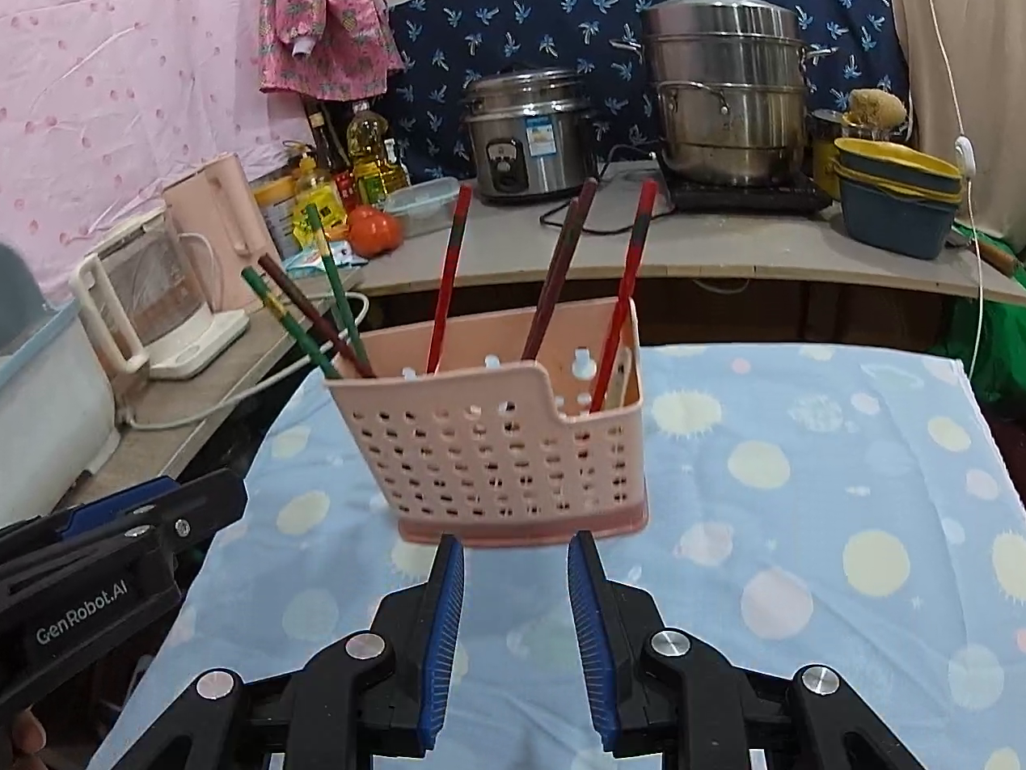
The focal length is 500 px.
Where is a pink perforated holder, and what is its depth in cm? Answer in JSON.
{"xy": [478, 450], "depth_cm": 29.4}
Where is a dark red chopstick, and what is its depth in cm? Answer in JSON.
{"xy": [648, 188], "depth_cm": 25.9}
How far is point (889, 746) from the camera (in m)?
0.045
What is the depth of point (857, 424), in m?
0.357
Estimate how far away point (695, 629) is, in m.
0.266
